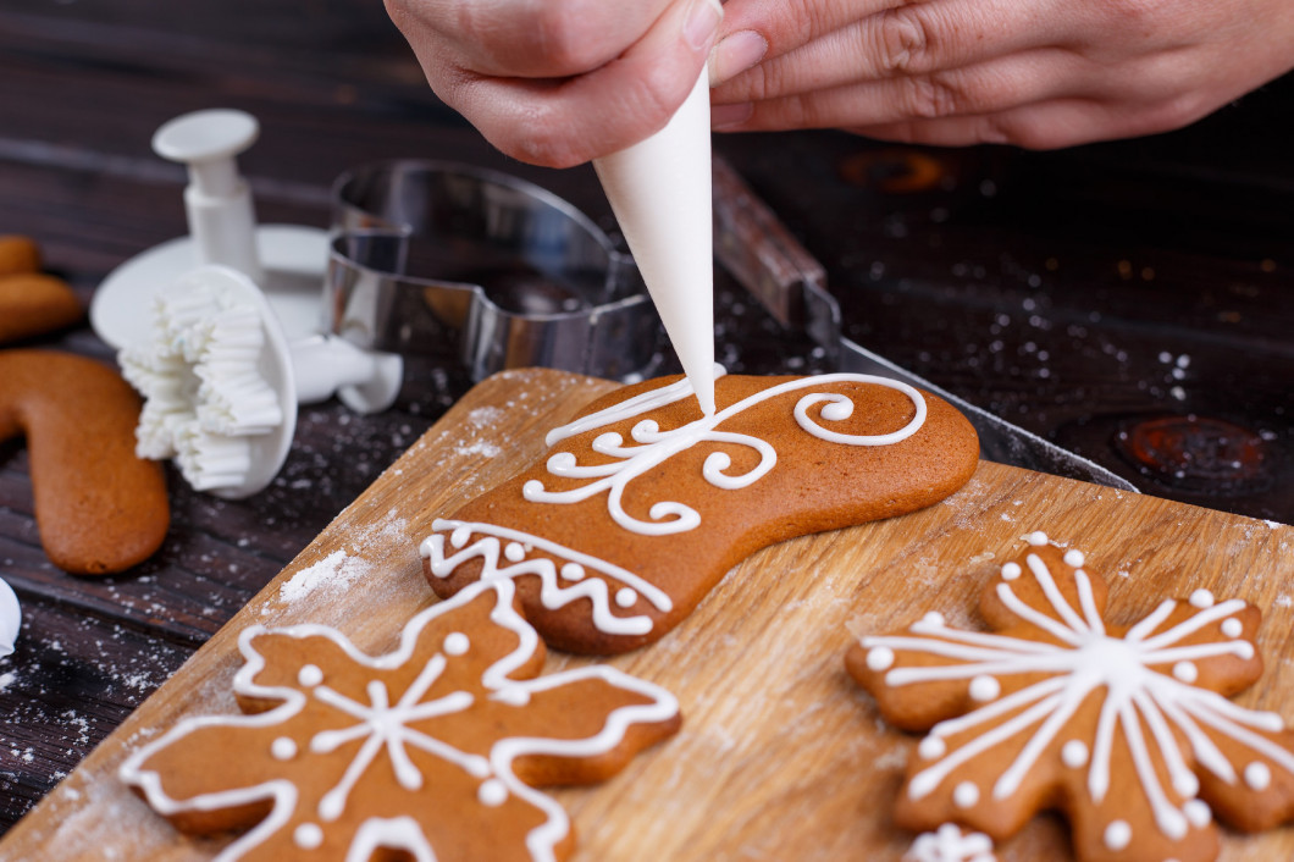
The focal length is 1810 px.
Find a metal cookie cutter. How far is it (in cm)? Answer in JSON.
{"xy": [481, 275], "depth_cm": 42.0}
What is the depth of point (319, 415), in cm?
37.1
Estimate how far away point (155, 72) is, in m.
0.528
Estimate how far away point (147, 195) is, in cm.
46.3
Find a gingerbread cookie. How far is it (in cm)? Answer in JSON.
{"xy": [693, 495], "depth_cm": 30.4}
